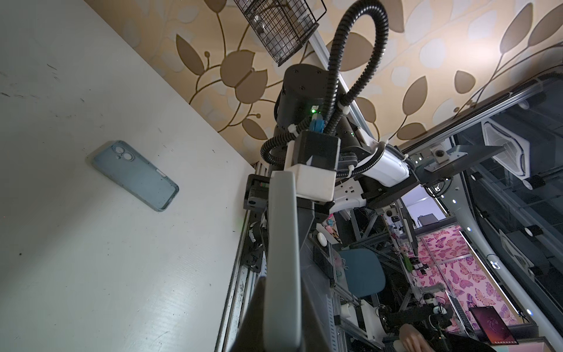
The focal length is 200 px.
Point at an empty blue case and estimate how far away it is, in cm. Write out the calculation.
Position in the image: (135, 175)
Endpoints: (123, 188), (144, 157)
Apparent span = sqrt((144 - 123)**2 + (188 - 157)**2) = 37 px
Actual span ~ 7.5 cm
Depth = focal length * actual span / apparent span = 200 * 7.5 / 37 = 40.5 cm
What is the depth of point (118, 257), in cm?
32.1
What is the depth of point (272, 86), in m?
0.643
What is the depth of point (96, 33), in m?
0.469
